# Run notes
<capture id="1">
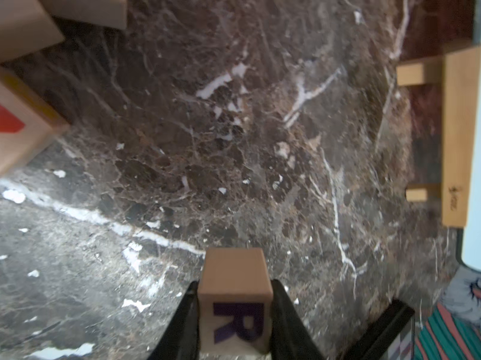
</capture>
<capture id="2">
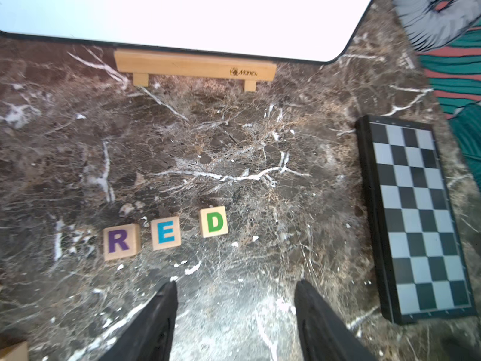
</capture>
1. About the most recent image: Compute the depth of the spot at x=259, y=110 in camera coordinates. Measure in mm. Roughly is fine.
Approximately 312mm.
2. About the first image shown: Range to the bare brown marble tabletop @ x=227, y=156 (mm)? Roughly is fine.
Approximately 144mm.
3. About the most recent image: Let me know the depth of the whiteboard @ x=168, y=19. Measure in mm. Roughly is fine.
Approximately 209mm.
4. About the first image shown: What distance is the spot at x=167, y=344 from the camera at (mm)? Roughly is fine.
Approximately 61mm.
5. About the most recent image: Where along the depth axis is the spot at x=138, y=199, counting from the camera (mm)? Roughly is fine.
Approximately 240mm.
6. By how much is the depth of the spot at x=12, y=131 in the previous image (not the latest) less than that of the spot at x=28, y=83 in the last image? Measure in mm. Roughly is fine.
163mm.
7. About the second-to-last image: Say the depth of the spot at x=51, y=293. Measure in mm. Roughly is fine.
Approximately 110mm.
